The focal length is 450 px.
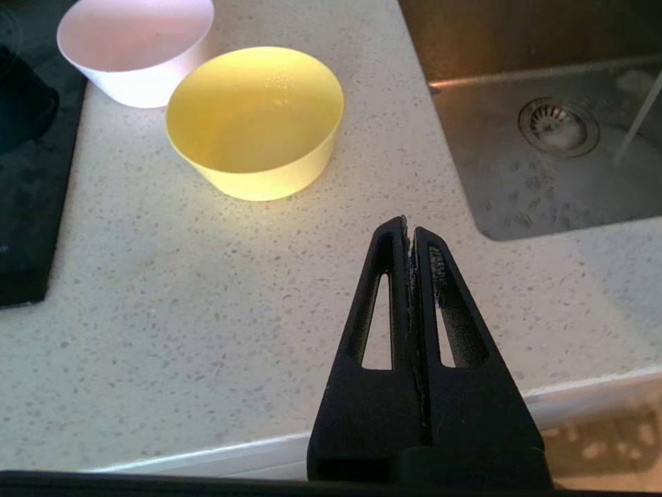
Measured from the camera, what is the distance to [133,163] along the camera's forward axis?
1.154 ft

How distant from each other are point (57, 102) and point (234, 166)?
169 millimetres

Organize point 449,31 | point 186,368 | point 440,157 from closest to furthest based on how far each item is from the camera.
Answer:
point 186,368
point 440,157
point 449,31

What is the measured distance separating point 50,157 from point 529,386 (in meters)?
0.370

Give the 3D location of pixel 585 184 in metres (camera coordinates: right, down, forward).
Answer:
(0.340, -0.085, 0.582)

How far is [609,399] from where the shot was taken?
0.944 feet

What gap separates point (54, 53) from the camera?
418 mm

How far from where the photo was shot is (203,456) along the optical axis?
248 millimetres

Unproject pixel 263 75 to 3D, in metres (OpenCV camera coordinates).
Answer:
(-0.050, -0.130, 0.346)

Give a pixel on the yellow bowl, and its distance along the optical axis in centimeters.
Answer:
(256, 120), 35.5 centimeters

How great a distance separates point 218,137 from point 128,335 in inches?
6.10

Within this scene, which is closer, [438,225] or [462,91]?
[438,225]

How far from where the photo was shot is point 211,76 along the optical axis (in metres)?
0.338

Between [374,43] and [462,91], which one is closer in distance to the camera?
[374,43]

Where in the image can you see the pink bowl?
[135, 41]

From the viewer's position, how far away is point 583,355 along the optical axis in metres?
0.255

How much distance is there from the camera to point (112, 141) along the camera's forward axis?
1.194ft

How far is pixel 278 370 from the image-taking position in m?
0.263

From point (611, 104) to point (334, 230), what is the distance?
0.577 metres
